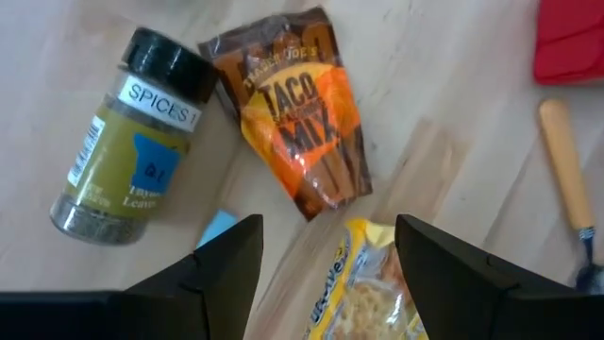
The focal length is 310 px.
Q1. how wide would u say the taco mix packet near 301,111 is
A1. 7.0cm

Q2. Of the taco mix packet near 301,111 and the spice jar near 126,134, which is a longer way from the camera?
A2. the taco mix packet

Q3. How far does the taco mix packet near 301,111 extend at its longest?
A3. 12.0cm

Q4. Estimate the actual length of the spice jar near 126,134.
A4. 10.2cm

